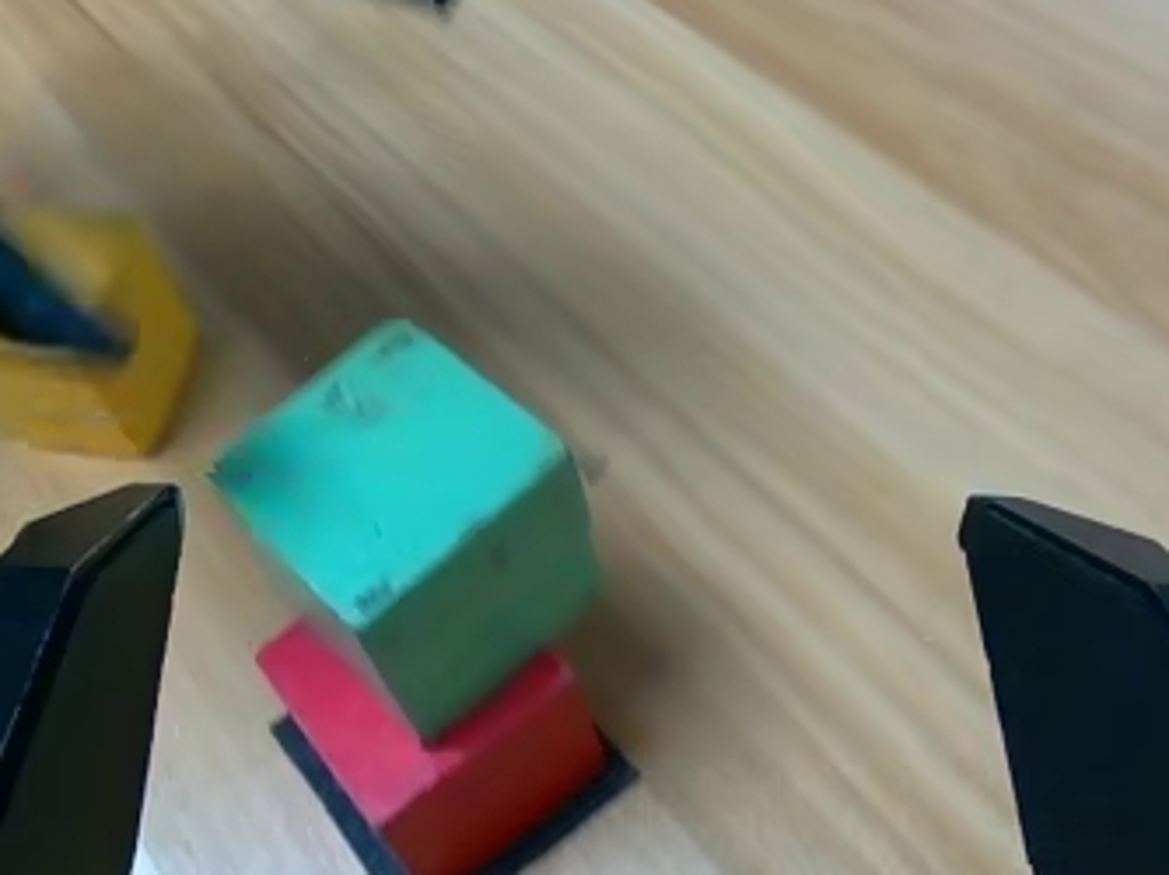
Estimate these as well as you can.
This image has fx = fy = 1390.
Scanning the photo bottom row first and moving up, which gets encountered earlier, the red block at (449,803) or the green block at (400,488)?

the red block

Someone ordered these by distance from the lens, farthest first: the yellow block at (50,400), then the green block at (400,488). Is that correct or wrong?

correct

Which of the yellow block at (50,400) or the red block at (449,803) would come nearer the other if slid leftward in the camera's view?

the red block

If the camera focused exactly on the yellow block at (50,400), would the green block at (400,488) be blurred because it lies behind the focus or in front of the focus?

in front of the focus

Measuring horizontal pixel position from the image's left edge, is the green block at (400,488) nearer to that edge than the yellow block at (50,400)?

no

